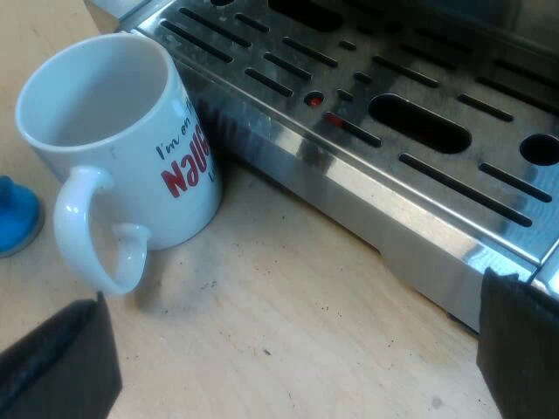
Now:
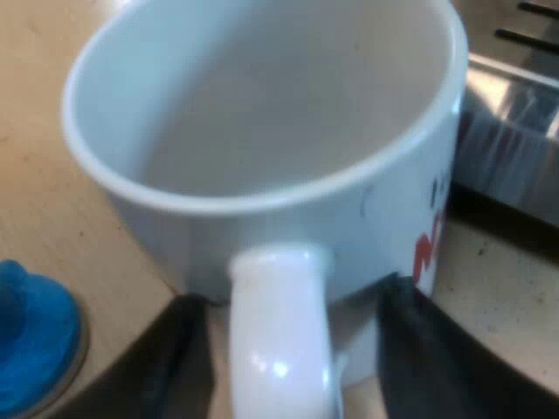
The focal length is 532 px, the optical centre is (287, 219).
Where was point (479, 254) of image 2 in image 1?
[249, 186]
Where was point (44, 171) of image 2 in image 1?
hidden
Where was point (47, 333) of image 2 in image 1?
[20, 214]
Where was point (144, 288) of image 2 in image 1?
hidden
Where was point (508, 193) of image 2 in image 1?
[241, 152]
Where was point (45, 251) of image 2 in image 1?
[26, 175]
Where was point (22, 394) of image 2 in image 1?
[6, 241]
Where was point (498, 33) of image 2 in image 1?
[248, 70]
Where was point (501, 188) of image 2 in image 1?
[238, 150]
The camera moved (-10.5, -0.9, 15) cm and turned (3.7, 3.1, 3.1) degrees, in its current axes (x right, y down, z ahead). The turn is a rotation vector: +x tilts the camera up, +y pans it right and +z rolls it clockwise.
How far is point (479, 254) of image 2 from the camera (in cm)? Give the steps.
Match in image 1: (249, 186)
Lens distortion: small
Corrected for the turn = (249, 186) rotated by (-3.7, -3.1, -3.1) degrees = (219, 223)
Disparity in x = 219 - 479 = -260 px
Pixels from centre = 219 - 287 = -68 px
Depth = (focal length * move right - pixels from centre * move ahead) / disparity = (532 * (-10.5) - (-68) * 15) / (-260) = (-5586 - (-1020)) / (-260) = -4566 / (-260) = 17.6 cm
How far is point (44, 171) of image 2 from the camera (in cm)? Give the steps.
Match in image 1: hidden, so can't triangulate
Depth by eye ≈ 23.0 cm
